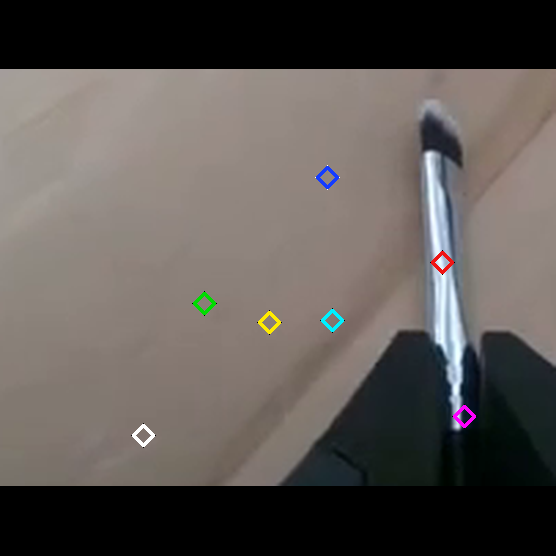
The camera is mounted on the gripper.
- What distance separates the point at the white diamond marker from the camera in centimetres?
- 9.6 cm
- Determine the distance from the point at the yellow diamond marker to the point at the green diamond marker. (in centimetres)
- 0.8 cm
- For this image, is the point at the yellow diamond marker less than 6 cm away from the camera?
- No
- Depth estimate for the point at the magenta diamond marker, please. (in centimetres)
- 9.9 cm
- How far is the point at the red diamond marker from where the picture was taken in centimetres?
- 10.4 cm
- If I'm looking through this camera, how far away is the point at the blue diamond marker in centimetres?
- 11.0 cm
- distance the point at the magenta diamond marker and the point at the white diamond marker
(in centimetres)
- 3.5 cm
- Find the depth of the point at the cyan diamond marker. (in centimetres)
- 10.1 cm
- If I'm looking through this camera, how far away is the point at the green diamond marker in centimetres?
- 10.3 cm
